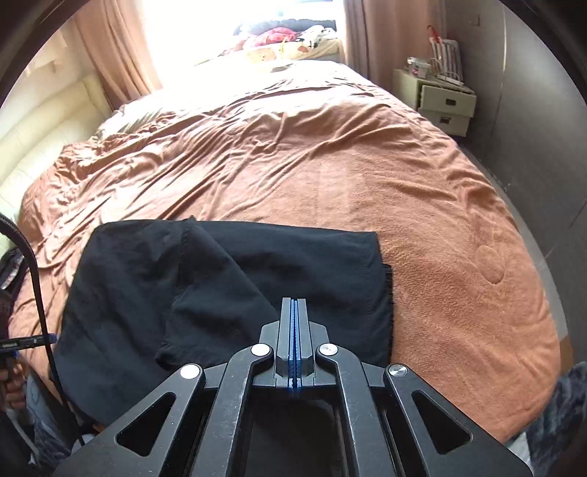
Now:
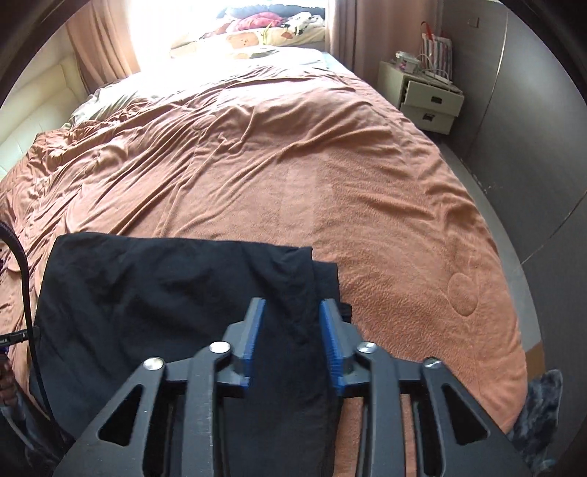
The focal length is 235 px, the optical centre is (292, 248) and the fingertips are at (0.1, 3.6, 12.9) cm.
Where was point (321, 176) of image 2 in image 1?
[351, 167]
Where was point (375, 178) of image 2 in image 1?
[400, 168]
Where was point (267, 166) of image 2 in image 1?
[301, 161]
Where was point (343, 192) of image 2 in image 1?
[372, 179]
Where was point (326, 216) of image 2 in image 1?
[360, 199]
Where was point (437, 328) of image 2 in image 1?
[470, 293]
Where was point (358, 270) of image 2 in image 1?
[393, 242]
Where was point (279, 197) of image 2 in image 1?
[315, 186]
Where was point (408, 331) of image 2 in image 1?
[443, 294]
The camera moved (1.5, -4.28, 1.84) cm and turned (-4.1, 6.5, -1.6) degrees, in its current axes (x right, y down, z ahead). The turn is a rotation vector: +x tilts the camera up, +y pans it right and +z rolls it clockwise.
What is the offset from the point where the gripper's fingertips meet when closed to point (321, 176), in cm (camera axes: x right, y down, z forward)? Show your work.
Same point in image 1: (351, 167)
Lens distortion: too large to triangulate
Depth by eye ≈ 29.8 cm
Right of the camera ≈ 3.8 cm
Down from the camera ≈ -9.5 cm
Offset = (right, down, depth) - fingertips = (3.8, -9.5, 29.8) - (0.1, 3.6, 12.9) = (3.7, -13.1, 16.9) cm
Between the fingers? no
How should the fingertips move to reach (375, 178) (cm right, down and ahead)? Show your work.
Same point in image 1: (400, 168)
Lens distortion: too large to triangulate
Depth by eye ≈ 29.8 cm
Right of the camera ≈ 11.3 cm
Down from the camera ≈ -9.5 cm
Offset = (right, down, depth) - fingertips = (11.3, -9.5, 29.8) - (0.1, 3.6, 12.9) = (11.2, -13.1, 16.9) cm
Between the fingers? no
